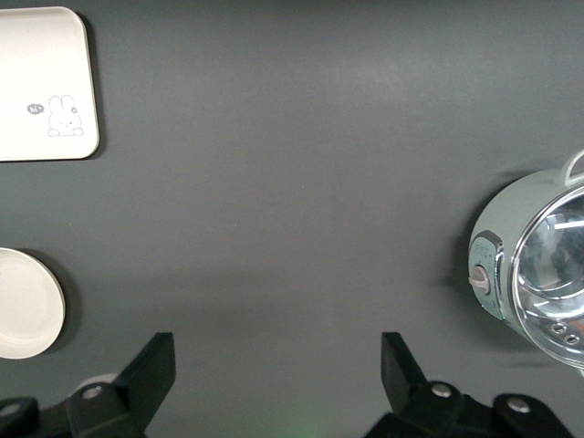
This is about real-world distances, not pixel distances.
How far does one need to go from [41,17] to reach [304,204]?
487 mm

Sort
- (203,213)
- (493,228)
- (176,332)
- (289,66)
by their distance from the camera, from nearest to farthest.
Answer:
(493,228) → (289,66) → (203,213) → (176,332)

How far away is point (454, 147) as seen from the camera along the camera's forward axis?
527mm

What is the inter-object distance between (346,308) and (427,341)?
147mm

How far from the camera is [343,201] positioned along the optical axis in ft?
1.809

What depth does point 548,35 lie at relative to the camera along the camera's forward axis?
1.614ft

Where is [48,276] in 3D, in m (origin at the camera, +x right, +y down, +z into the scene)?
(-0.413, 0.095, 0.587)

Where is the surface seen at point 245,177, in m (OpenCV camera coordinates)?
(-0.076, -0.067, 0.554)

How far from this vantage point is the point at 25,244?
599mm

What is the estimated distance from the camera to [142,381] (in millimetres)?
122

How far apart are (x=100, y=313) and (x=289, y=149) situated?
43.5 centimetres

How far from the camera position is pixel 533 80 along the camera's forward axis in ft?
1.651

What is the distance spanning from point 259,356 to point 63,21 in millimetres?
612

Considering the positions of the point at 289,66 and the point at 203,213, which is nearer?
the point at 289,66

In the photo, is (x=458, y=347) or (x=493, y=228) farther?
(x=458, y=347)

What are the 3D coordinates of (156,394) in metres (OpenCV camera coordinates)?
(-0.053, 0.067, 0.134)

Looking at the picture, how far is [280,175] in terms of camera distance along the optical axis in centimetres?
55.0

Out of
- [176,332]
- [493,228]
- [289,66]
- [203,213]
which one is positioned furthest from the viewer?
[176,332]

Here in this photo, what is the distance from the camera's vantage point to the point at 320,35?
1.676ft

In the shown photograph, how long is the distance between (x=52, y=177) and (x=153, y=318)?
28.8 cm

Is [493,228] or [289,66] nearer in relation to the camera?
[493,228]

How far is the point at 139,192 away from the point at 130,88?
0.529 feet

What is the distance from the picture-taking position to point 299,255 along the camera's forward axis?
0.572 meters
